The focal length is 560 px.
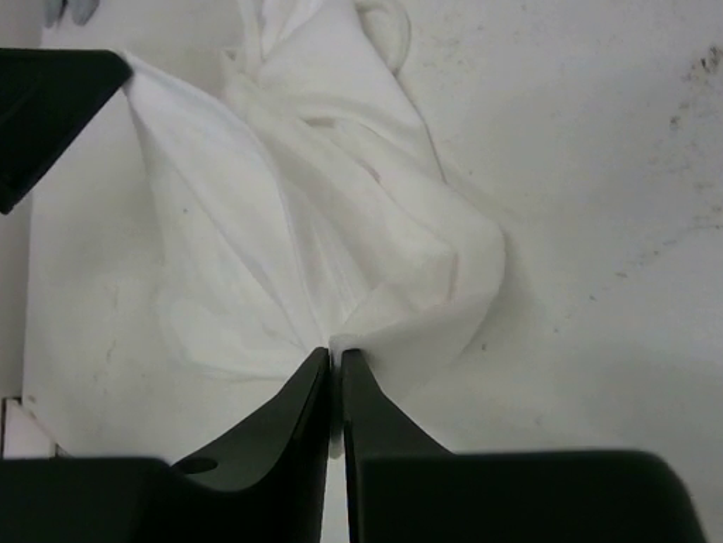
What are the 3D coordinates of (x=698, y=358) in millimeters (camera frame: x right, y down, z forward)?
(99, 26, 161)

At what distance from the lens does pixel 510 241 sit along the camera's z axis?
0.678 ft

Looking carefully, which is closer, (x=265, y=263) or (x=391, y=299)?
(x=391, y=299)

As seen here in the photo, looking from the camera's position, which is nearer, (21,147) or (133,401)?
(21,147)

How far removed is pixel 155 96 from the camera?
25.4 cm

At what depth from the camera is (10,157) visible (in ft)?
0.751

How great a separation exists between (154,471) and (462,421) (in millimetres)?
196

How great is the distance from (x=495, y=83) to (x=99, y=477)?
0.211 m

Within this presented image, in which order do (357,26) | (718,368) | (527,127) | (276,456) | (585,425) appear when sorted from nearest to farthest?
(276,456) < (718,368) < (585,425) < (527,127) < (357,26)

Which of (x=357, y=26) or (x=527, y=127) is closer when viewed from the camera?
(x=527, y=127)

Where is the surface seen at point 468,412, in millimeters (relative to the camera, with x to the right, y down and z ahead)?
(42, 55, 216)

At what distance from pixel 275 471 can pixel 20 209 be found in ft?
2.600

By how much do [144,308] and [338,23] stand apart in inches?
10.65

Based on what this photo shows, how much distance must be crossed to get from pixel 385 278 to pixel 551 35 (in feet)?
0.356

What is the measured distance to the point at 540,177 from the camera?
0.200m

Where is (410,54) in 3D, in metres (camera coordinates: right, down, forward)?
(0.022, -0.095, 0.246)

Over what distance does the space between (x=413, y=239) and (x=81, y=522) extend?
200 millimetres

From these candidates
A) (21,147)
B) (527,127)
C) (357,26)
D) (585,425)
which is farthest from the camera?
(357,26)

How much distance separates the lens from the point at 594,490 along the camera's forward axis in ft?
0.105

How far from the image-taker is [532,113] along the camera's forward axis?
0.203 metres

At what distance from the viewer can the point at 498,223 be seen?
0.211 metres

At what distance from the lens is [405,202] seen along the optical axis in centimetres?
23.3

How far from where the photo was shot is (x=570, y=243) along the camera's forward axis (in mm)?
191
